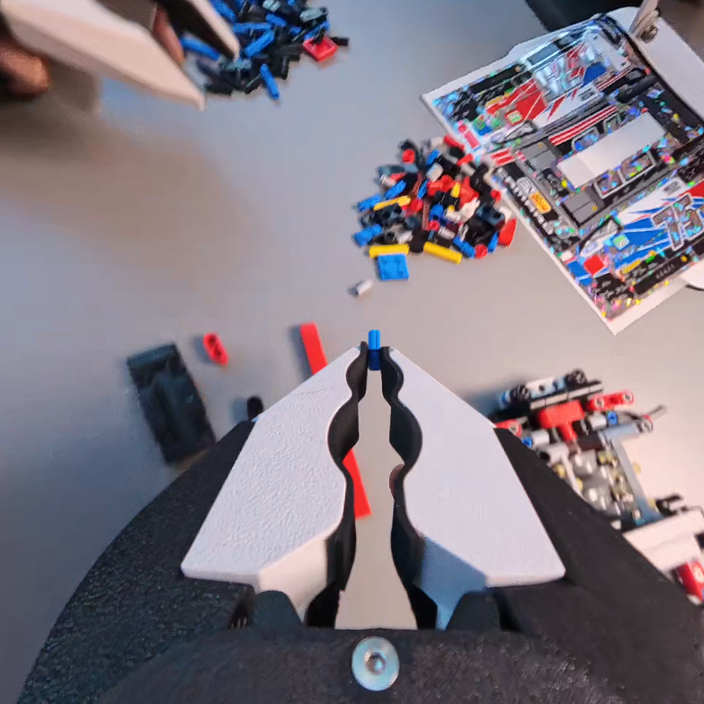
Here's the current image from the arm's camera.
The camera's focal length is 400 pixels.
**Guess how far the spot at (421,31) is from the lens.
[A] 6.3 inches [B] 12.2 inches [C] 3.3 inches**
B

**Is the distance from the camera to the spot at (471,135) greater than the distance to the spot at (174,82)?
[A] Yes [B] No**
A

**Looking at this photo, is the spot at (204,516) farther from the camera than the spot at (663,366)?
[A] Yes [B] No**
B

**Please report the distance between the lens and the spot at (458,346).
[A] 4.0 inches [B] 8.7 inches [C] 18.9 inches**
B

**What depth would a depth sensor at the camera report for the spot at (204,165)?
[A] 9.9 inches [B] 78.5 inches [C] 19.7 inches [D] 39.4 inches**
A

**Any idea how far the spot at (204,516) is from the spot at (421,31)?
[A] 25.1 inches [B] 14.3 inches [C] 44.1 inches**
B

